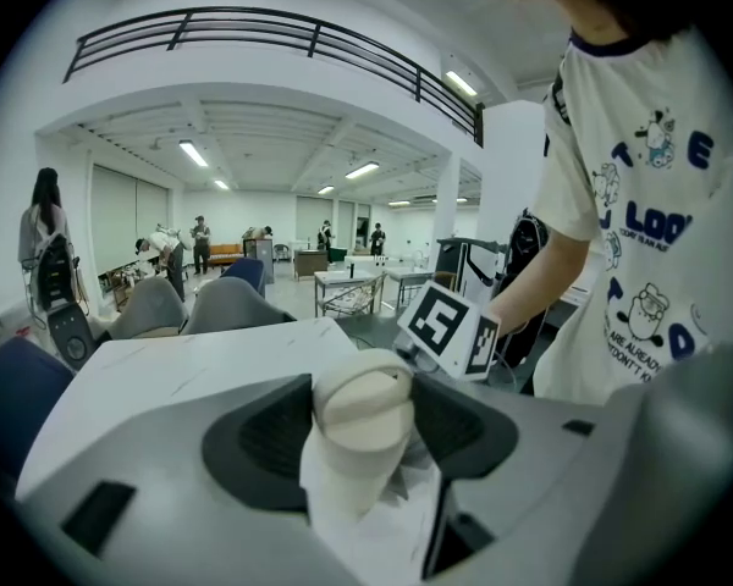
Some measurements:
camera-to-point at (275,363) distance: 0.35 meters.
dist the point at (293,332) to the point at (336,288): 1.52 meters.
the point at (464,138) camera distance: 2.12 meters.
